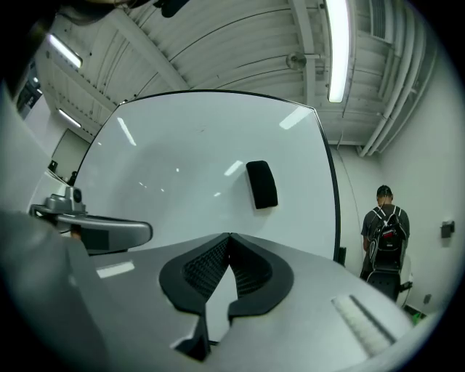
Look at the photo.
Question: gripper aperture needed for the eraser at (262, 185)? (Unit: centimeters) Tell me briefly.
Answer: The eraser at (262, 185) is roughly 6.0 cm across.

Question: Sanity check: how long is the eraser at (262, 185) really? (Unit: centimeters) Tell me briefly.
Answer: The physical length of the eraser at (262, 185) comes to roughly 11.2 cm.

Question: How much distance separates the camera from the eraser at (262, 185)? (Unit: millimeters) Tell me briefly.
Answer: In this image, the depth of the eraser at (262, 185) is roughly 244 mm.

